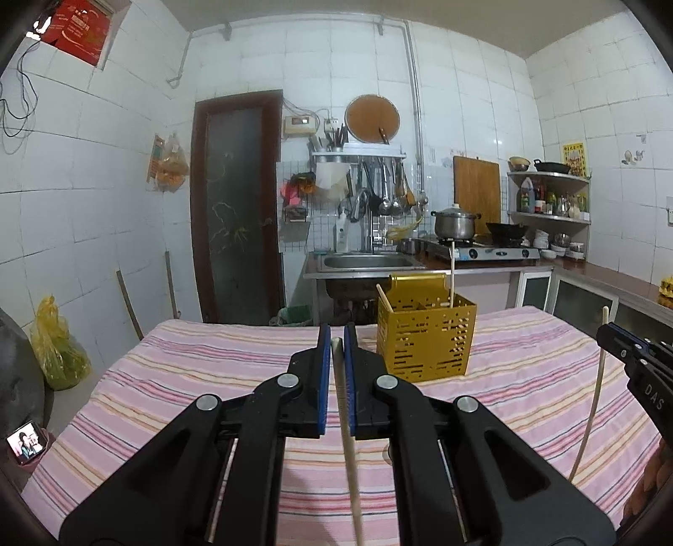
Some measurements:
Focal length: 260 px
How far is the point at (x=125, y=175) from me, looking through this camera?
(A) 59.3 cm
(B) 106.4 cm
(B) 106.4 cm

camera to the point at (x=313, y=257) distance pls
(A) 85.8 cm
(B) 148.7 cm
(B) 148.7 cm

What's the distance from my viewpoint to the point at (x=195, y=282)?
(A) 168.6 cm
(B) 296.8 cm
(A) 168.6 cm

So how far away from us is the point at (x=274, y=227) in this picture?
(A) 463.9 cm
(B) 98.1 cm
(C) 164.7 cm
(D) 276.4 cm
(C) 164.7 cm

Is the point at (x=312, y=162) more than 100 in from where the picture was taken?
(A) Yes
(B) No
(B) No

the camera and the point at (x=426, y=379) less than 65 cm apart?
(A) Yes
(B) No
(A) Yes

